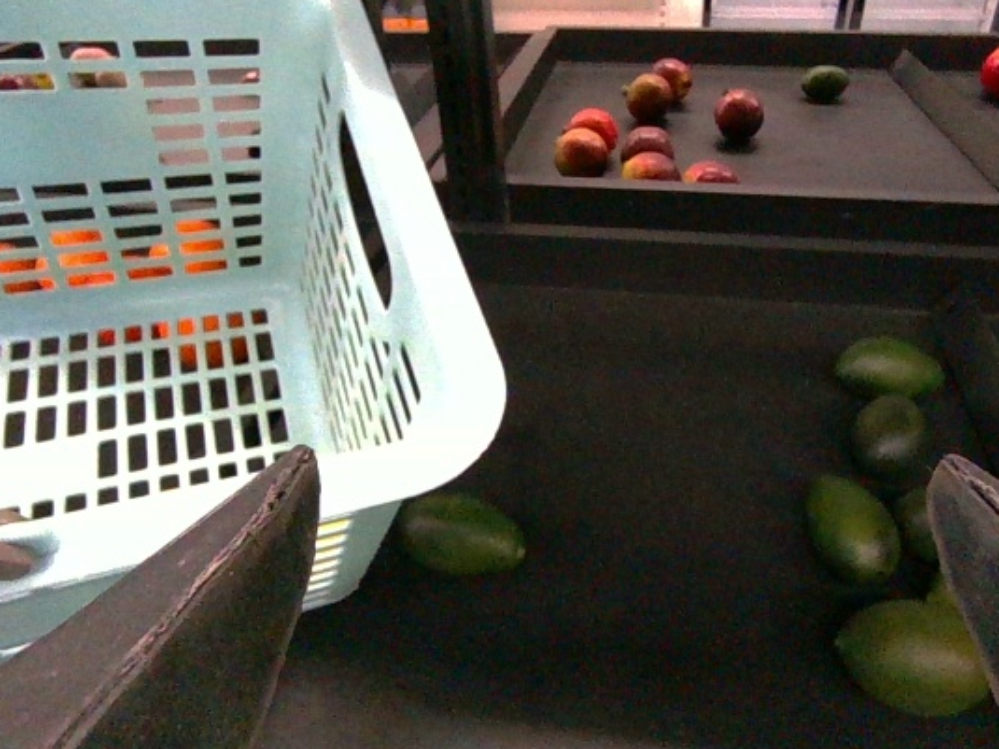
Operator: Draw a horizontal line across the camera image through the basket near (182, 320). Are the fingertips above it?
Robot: No
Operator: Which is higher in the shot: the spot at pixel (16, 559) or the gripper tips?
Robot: The gripper tips
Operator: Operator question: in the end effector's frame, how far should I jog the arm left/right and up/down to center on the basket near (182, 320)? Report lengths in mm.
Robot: Left 235 mm, then down 154 mm
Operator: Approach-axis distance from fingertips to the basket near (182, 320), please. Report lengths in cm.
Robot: 30.0 cm
